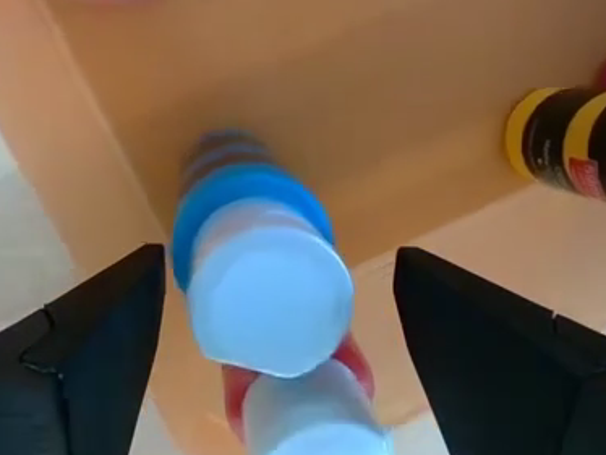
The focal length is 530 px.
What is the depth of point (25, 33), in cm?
16.7
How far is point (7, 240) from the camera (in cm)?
18.1
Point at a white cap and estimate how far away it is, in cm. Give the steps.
Pixel: (269, 292)
Edges: (193, 273), (351, 303)
Size in pixels = sqrt((351 - 193)^2 + (303 - 273)^2) = 161 px
Real size: about 2.5 cm
Depth = focal length * real size / size in pixels = 530 * 2.5 / 161 = 8.2 cm
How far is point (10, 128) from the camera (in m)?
0.173
